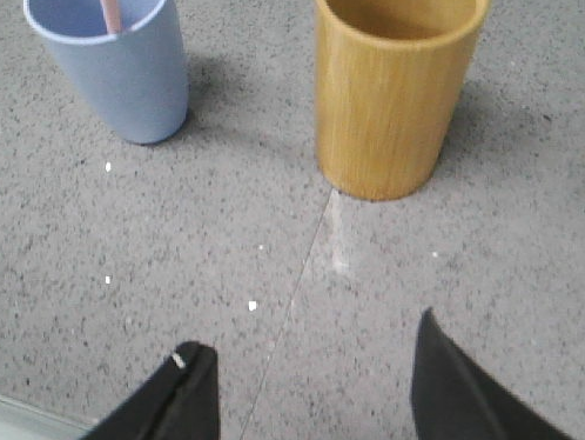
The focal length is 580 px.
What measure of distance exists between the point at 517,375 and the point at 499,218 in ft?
0.319

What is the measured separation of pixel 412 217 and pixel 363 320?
0.075 metres

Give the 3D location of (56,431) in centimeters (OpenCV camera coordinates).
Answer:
(-12.7, 11.4, 31.7)

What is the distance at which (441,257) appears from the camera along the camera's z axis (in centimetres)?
34.7

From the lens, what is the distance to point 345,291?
0.339 metres

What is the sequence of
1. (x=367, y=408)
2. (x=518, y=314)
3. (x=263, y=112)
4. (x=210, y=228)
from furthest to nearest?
1. (x=263, y=112)
2. (x=210, y=228)
3. (x=518, y=314)
4. (x=367, y=408)

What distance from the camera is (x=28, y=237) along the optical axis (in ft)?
1.196

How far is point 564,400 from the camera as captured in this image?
0.303 meters

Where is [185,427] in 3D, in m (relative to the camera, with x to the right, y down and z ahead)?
(-0.017, 0.032, 0.090)

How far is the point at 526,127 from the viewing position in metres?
0.392

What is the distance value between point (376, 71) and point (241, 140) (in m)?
0.147

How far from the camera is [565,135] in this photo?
38.7 centimetres

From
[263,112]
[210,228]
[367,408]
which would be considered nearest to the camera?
[367,408]

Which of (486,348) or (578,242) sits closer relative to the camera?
(486,348)

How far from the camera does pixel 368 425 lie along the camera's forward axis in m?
0.302

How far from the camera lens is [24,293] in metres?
0.346

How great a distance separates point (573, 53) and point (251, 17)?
242mm

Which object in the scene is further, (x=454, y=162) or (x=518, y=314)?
(x=454, y=162)

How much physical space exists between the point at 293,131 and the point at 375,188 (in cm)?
7.8

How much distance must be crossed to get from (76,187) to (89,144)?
0.035 metres

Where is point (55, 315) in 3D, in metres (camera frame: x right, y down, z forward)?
(-0.137, 0.055, 0.338)

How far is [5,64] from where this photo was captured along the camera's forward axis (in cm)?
43.9
